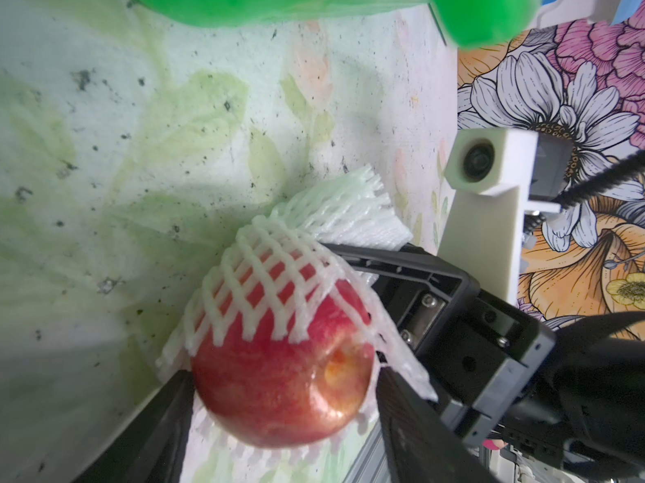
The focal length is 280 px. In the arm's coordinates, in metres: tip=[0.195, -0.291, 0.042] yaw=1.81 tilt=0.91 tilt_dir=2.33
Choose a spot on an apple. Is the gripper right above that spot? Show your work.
Apple: at (269, 400)
Where the gripper would land: (289, 385)
Offset right in the picture ≈ -0.017 m
Offset up in the picture ≈ 0.007 m, ignoring height (the point only appears below the landing spot because of the viewpoint)
Picture right, in the arm's axes = (cos(yaw), sin(yaw)) = (cos(1.81), sin(1.81)) = (-0.237, 0.972)
Picture up, in the arm's axes = (-sin(yaw), cos(yaw)) = (-0.972, -0.237)
Move = offset right · picture right + offset up · picture up = -0.017 · (-0.237, 0.972) + 0.007 · (-0.972, -0.237) = (-0.003, -0.018) m
Goal = tip + move = (0.195, -0.291) + (-0.003, -0.018) = (0.192, -0.309) m
Distance to move = √((-0.003)² + (-0.018)²) = 0.018 m
Lined up (within 0.02 m)? 0.018 < 0.02, so yes
